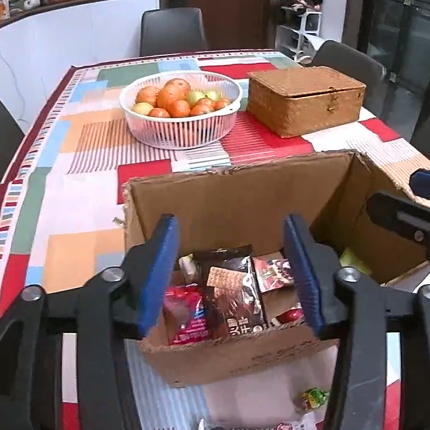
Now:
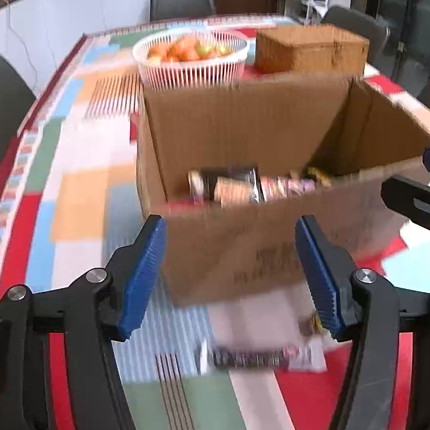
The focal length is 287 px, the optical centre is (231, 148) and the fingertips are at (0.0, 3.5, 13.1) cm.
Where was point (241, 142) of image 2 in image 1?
[235, 224]
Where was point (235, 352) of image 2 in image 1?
out of view
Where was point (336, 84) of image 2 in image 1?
[337, 160]
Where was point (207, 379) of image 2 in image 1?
out of view
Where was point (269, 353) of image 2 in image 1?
out of view
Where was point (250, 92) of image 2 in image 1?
[245, 173]
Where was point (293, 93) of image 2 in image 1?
[290, 170]
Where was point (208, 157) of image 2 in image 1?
[199, 237]
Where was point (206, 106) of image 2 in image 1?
[198, 189]
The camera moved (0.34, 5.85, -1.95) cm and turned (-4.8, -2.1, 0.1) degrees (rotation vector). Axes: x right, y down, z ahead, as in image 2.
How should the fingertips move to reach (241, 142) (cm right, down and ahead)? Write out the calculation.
Match in image 1: (235, 224)
Lens distortion: small
Corrected for the turn = (235, 224) rotated by (4.8, 2.1, -0.1) degrees = (245, 199)
Shift in y = 199 - 142 = 57 px
Pixels from centre = 199 - 148 = 51 px
Depth = (focal length × move down - pixels from centre × move ahead) / shift = (287 × 5.85 - 51 × (-1.95)) / 57 = (1678.95 - (-99.45)) / 57 = 1778.4 / 57 = 31.2 cm
Right of the camera = (x - centre x) × depth / focal length = (241 - 231) × 31.2 / 287 = 1.1 cm
Down from the camera = (y - centre y) × depth / focal length = (142 - 148) × 31.2 / 287 = -0.7 cm
From the fingertips = (right, down, depth) - fingertips = (1.1, -0.7, 31.2) - (0.0, 3.5, 13.1) = (1.1, -4.2, 18.1) cm
Would closing now pinch that exact spot? no
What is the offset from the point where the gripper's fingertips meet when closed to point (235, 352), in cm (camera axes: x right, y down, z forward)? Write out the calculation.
Match in image 1: out of view, so can't triangulate
Depth ≈ 19.4 cm
Right of the camera ≈ 0.4 cm
Down from the camera ≈ 16.9 cm
From the fingertips = (right, down, depth) - fingertips = (0.4, 16.9, 19.4) - (0.0, 3.5, 13.1) = (0.4, 13.4, 6.3) cm
Would closing now pinch that exact spot? no
